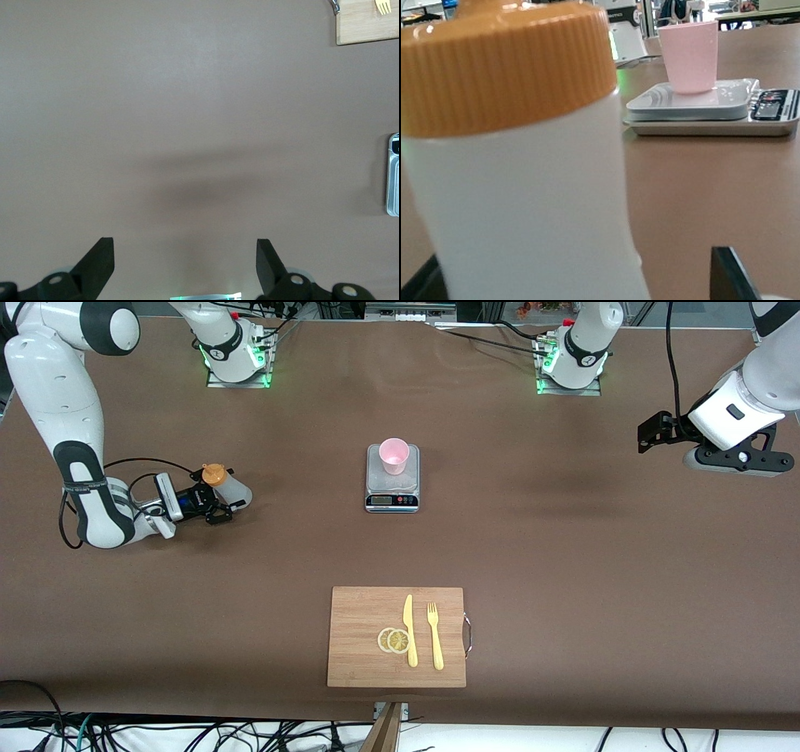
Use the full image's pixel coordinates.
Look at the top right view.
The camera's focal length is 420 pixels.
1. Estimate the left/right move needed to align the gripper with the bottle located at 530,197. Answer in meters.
That's 0.007 m left.
